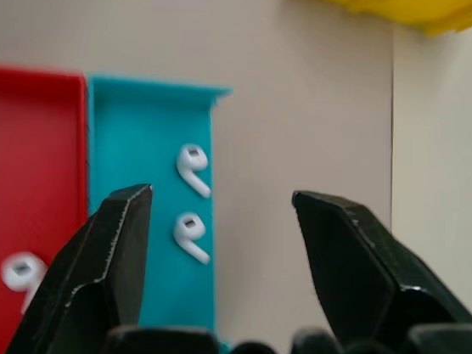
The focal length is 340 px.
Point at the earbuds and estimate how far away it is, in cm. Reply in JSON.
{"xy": [191, 169], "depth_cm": 15.5}
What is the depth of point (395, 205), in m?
0.23
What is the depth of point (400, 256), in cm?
6.5
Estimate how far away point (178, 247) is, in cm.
15.4
